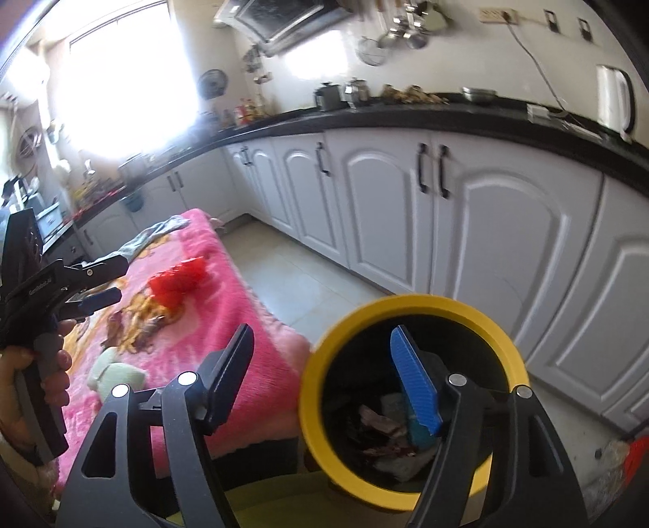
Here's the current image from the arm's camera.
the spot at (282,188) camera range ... 1210 millimetres.
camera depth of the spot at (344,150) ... 718 millimetres.
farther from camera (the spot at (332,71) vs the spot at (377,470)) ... The spot at (332,71).
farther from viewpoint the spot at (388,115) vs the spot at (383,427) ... The spot at (388,115).
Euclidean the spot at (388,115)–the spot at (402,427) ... 654 millimetres.
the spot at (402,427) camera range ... 341 millimetres.
